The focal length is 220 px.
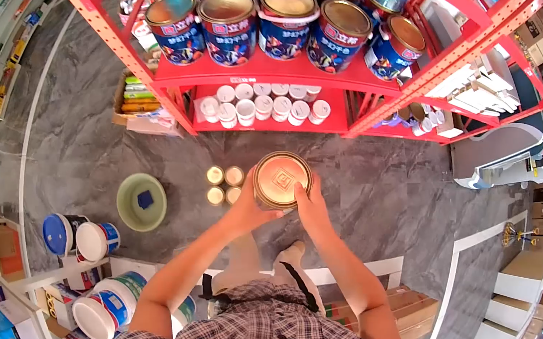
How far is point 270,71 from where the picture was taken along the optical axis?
1149mm

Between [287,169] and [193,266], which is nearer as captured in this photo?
[193,266]

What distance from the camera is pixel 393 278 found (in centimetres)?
151.9

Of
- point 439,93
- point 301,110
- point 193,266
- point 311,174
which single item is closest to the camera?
point 193,266

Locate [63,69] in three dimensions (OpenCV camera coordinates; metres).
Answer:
(-2.427, -1.201, 1.521)

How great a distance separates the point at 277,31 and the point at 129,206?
4.722 ft

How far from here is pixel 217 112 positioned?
1.18m

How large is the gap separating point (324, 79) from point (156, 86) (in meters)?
0.93

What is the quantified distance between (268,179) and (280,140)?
1.11m

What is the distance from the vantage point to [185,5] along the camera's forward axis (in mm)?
581

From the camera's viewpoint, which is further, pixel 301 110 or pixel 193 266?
pixel 301 110

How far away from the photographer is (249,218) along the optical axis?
0.39m

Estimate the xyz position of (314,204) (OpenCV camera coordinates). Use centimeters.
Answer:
(7.8, 6.4, 39.2)

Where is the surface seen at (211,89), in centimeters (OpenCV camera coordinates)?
(-39.4, -53.9, 137.2)

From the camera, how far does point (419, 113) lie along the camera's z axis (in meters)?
1.35

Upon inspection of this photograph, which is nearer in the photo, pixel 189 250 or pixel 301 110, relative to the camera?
pixel 189 250

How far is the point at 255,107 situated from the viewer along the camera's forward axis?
1.20 metres

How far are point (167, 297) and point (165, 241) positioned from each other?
119.5 cm

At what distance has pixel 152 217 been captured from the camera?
1.35 meters

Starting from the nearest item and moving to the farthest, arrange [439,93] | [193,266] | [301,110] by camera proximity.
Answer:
[193,266]
[439,93]
[301,110]

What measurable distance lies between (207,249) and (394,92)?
990 mm

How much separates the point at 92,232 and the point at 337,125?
1799 mm

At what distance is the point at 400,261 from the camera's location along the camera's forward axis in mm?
1538
